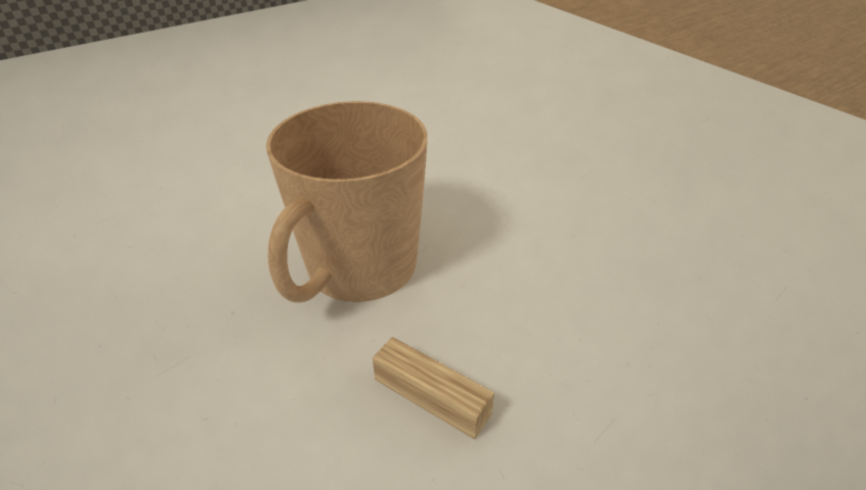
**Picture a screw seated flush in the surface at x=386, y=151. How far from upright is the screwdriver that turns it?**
85°

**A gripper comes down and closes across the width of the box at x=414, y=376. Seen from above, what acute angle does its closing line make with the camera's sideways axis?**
56°

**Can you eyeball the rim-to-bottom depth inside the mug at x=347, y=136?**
9 cm

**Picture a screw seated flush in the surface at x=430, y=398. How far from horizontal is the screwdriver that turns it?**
0°

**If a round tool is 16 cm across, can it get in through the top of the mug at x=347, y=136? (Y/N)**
N

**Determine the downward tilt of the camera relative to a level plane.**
40°

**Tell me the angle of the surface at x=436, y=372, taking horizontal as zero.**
0°

